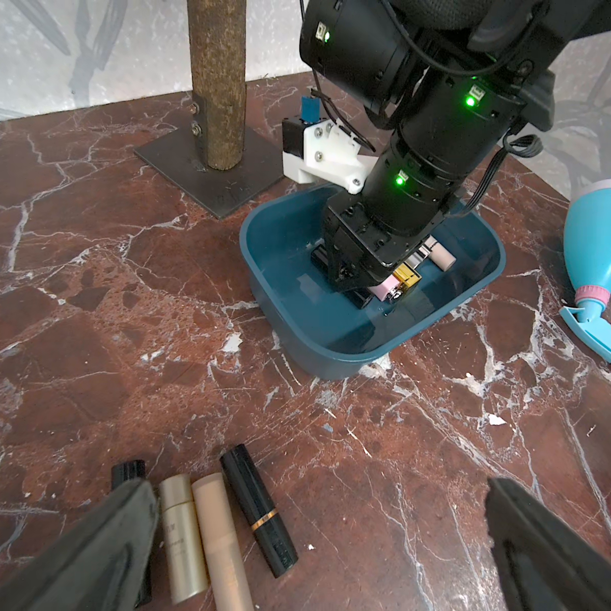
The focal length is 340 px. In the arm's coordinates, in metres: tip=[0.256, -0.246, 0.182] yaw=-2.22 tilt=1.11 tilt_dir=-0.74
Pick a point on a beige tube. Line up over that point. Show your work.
Beige tube: pixel (225, 563)
Going straight down, the gripper lands at: (270, 538)
Offset right in the picture: about -0.026 m
Offset up in the picture: about -0.012 m
Picture right, in the arm's axes = (cos(yaw), sin(yaw)) = (cos(-2.22), sin(-2.22)) = (-0.605, -0.797)
Picture up, in the arm's axes = (-sin(yaw), cos(yaw)) = (0.797, -0.605)
Move = offset right * picture right + offset up * picture up = -0.026 * (-0.605, -0.797) + (-0.012) * (0.797, -0.605) = (0.006, 0.028) m
Goal = tip + move = (0.256, -0.246) + (0.006, 0.028) = (0.262, -0.218) m
Length of the move = sqrt(0.006^2 + 0.028^2) = 0.029 m
Lined up already (within 0.02 m)? 0.029 >= 0.02, so no
